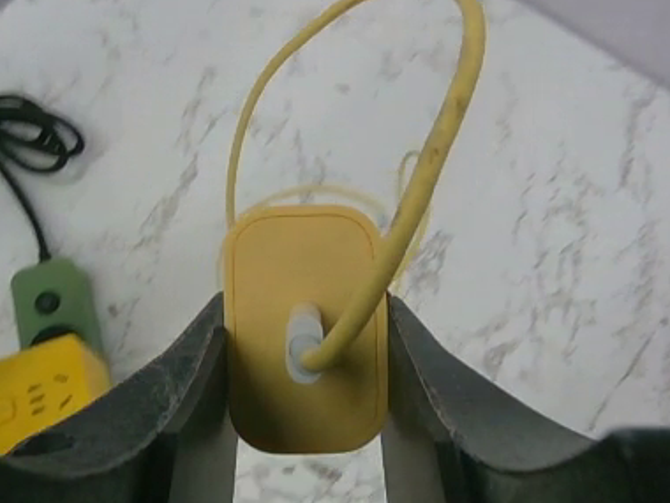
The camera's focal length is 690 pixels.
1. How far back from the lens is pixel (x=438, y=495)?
~0.076 metres
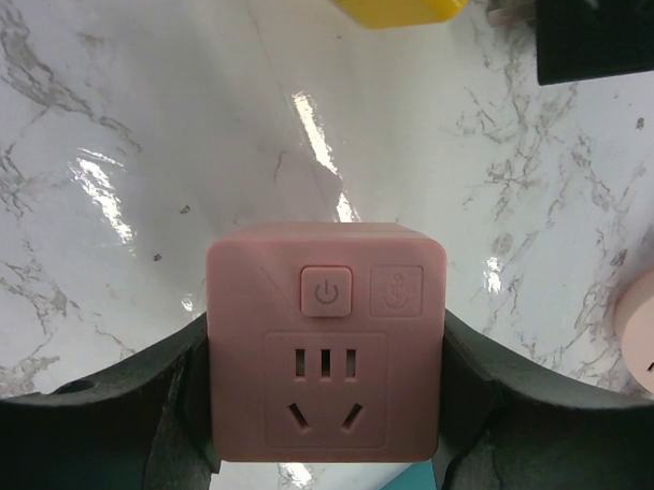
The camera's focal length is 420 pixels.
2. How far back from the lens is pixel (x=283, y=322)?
~0.096 metres
